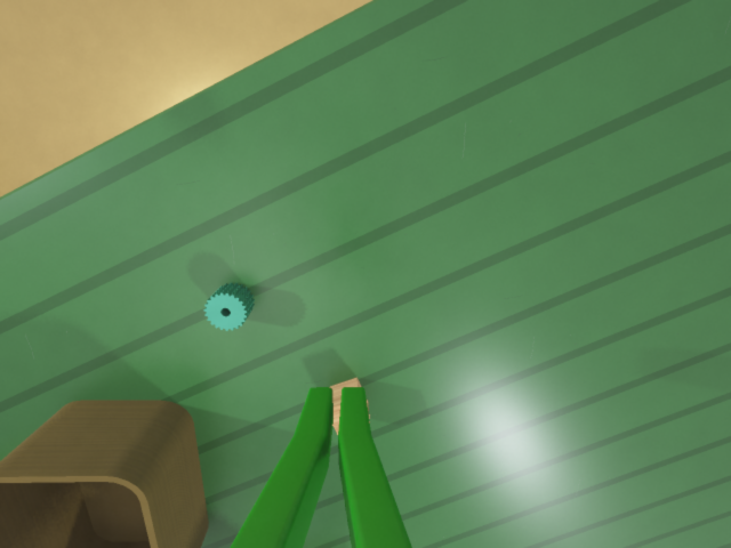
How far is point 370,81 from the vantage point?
7.34 inches

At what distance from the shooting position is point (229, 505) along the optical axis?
0.931 feet

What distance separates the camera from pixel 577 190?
0.696 feet

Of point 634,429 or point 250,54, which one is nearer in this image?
point 634,429

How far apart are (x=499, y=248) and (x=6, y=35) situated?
133.9cm

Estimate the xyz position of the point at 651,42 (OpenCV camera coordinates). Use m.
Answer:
(0.160, -0.129, 0.188)

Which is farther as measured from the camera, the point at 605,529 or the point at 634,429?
the point at 605,529

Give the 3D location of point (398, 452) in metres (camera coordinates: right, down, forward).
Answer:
(0.027, 0.146, 0.275)

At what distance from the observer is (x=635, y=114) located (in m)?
0.199

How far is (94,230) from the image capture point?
205 mm

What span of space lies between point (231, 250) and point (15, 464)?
171 mm

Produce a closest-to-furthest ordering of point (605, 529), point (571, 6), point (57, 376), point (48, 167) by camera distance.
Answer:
point (571, 6), point (57, 376), point (605, 529), point (48, 167)

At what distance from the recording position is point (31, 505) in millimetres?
223

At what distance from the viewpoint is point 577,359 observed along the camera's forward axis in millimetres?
254

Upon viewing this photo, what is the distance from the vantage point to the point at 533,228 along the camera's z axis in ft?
0.718

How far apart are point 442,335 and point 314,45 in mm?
196

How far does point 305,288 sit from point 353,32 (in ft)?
0.490
